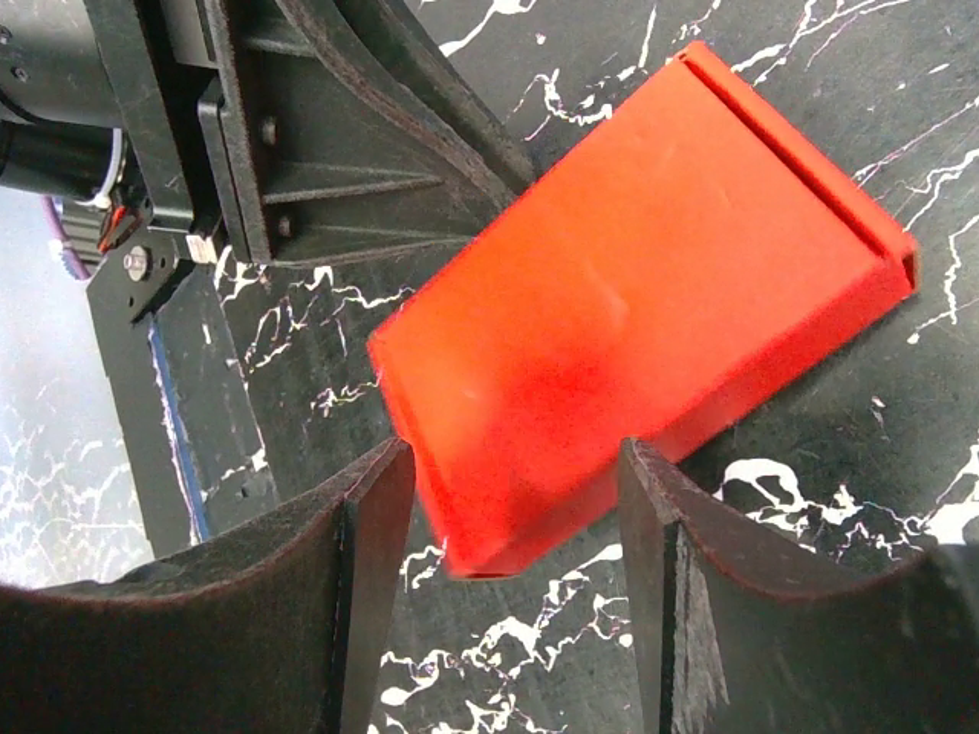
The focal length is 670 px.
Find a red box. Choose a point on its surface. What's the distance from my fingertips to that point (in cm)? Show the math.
Where the fingertips would meet: at (510, 452), depth ≈ 14.9 cm
Red box: at (695, 259), depth ≈ 15.6 cm
Forward = object depth − fingertip depth = 15.6 − 14.9 = 0.7 cm
Right of the fingertips ≈ 4.3 cm
Down from the fingertips ≈ -4.4 cm
Straight-line distance = √(forward² + right² + down²) = √(0.7² + 4.3² + (-4.4)²) = 6.2 cm
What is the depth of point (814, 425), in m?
0.175
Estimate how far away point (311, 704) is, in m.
0.081
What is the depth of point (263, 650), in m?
0.067
